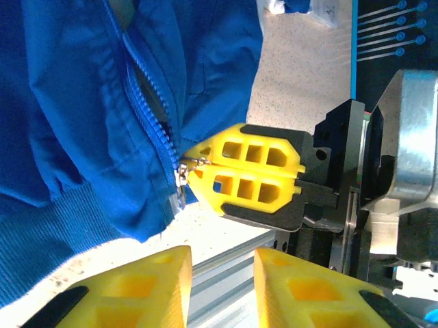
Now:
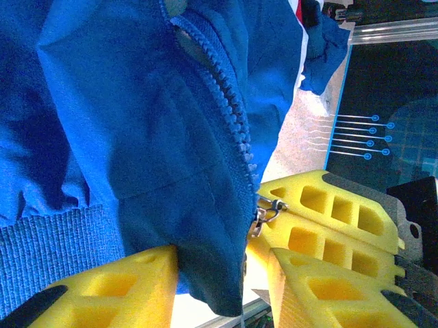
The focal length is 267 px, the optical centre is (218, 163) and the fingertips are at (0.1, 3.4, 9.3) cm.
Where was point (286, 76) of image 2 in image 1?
[247, 16]
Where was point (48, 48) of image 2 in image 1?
[36, 85]
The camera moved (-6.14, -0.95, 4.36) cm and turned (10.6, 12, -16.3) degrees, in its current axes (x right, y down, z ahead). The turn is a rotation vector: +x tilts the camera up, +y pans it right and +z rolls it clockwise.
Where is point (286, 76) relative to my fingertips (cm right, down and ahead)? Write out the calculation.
In image 1: (247, 16)
Lens distortion: small
With the camera's turn undone = (247, 16) rotated by (-10.6, -12, 16.3) degrees = (221, 81)
Parallax in x = 221 - 286 = -65 px
Pixels from centre = 221 - 218 = 3 px
Depth = (focal length * move right - pixels from centre * move ahead) / parallax = (267 * (-6.14) - 3 * 4.36) / (-65) = (-1639.38 - 13.08) / (-65) = -1652.46 / (-65) = 25.4 cm
Right of the camera = (x - centre x) * depth / focal length = (286 - 218) * 25.4 / 267 = 6.5 cm
Down from the camera = (y - centre y) * depth / focal length = (76 - 163) * 25.4 / 267 = -8.3 cm
Offset = (right, down, depth) - fingertips = (6.5, -8.3, 25.4) - (0.1, 3.4, 9.3) = (6.4, -11.7, 16.1) cm
Would the fingertips close on that exact spot? no
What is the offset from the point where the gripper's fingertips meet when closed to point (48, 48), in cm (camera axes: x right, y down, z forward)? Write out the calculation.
In image 1: (36, 85)
Lens distortion: small
With the camera's turn undone = (36, 85) rotated by (-10.6, -12, 16.3) degrees = (-17, 66)
Parallax in x = -17 - 48 = -65 px
Pixels from centre = -17 - 218 = -235 px
Depth = (focal length * move right - pixels from centre * move ahead) / parallax = (267 * (-6.14) - (-235) * 4.36) / (-65) = (-1639.38 - (-1024.6)) / (-65) = -614.78 / (-65) = 9.5 cm
Right of the camera ~ -6.2 cm
Down from the camera ~ -4.2 cm
Offset = (right, down, depth) - fingertips = (-6.2, -4.2, 9.5) - (0.1, 3.4, 9.3) = (-6.3, -7.6, 0.2) cm
Would the fingertips close on that exact spot? no
